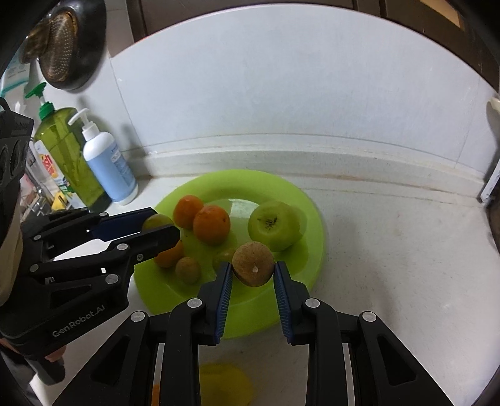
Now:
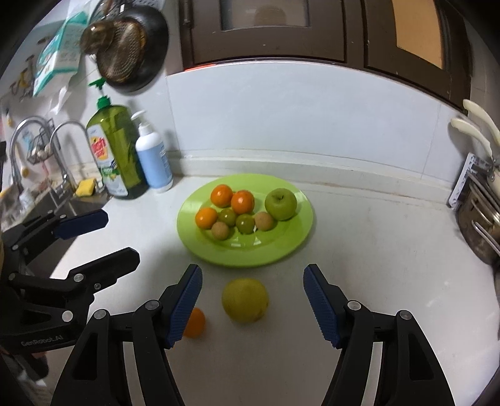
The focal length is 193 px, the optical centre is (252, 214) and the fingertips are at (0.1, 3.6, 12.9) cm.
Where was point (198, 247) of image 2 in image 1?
[157, 296]
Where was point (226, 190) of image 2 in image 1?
[192, 207]
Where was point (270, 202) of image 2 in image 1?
[255, 228]
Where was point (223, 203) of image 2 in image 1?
[189, 226]
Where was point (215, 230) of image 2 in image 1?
[181, 271]
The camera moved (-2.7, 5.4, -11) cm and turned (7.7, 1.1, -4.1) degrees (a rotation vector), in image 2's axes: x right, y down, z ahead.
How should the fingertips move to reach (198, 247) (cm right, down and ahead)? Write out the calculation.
Same point in image 1: (157, 296)
Lens distortion: too large to triangulate
Estimated depth: about 26.0 cm
Right of the camera: about -7.5 cm
Down from the camera: about 4.6 cm
From the fingertips = (right, down, depth) - fingertips = (-7.5, 4.6, 26.0) - (0.1, 3.6, 12.9) = (-7.6, 1.0, 13.1) cm
Between the fingers? no
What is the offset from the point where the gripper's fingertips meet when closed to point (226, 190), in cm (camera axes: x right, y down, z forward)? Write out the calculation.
Same point in image 1: (192, 207)
Lens distortion: small
Corrected for the turn = (192, 207) rotated by (-7.7, -1.1, 4.1) degrees = (187, 229)
Disparity in x = 187 - 226 = -39 px
Pixels from centre = 187 - 252 = -65 px
Depth = (focal length * move right - pixels from centre * move ahead) / disparity = (193 * (-2.7) - (-65) * (-11)) / (-39) = (-521.1 - 715) / (-39) = -1236.1 / (-39) = 31.7 cm
Right of the camera = (x - centre x) * depth / focal length = (226 - 252) * 31.7 / 193 = -4.3 cm
Down from the camera = (y - centre y) * depth / focal length = (190 - 214) * 31.7 / 193 = -3.9 cm
From the fingertips = (right, down, depth) - fingertips = (-4.3, -3.9, 31.7) - (0.1, 3.6, 12.9) = (-4.4, -7.5, 18.8) cm
Between the fingers? no
